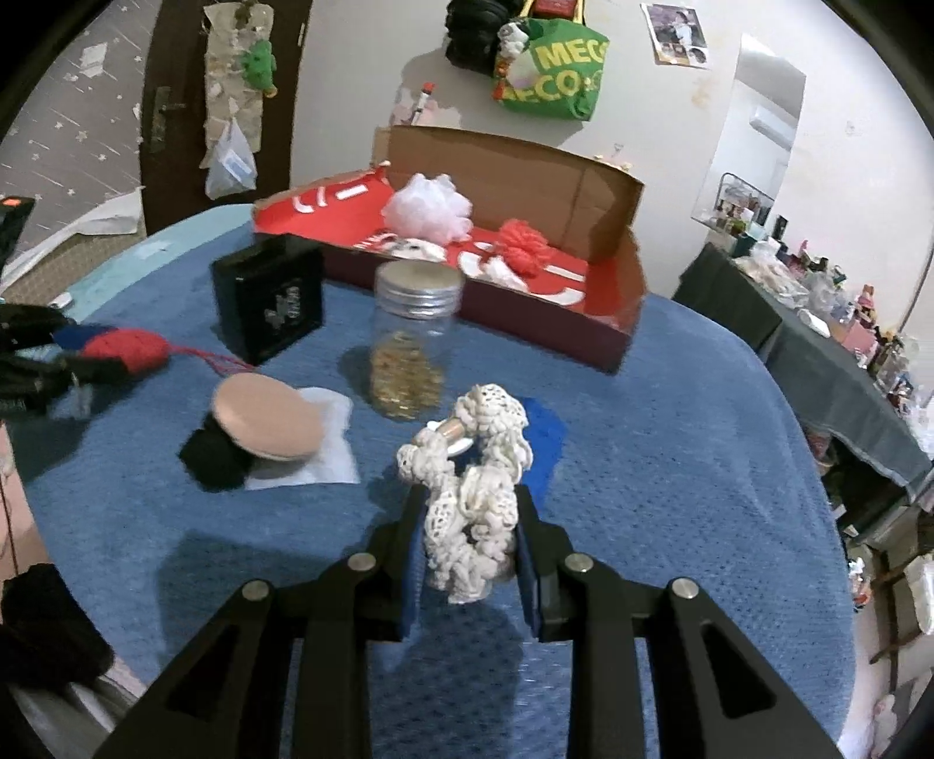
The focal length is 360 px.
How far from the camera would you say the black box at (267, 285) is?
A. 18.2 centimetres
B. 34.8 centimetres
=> A. 18.2 centimetres
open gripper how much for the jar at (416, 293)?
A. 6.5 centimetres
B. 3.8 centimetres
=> B. 3.8 centimetres
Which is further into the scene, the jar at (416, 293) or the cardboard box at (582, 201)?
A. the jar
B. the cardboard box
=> B. the cardboard box
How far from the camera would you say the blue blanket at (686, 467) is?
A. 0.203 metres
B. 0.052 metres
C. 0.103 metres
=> A. 0.203 metres
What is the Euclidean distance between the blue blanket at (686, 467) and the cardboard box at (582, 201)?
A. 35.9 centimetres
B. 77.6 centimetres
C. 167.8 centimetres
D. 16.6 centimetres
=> A. 35.9 centimetres
